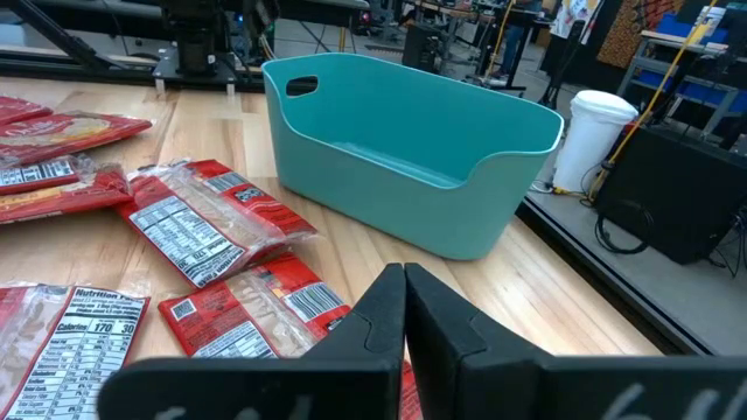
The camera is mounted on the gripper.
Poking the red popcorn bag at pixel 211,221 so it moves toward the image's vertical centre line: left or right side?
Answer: Left.
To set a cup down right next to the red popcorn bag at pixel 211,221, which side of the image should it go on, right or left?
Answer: Left.
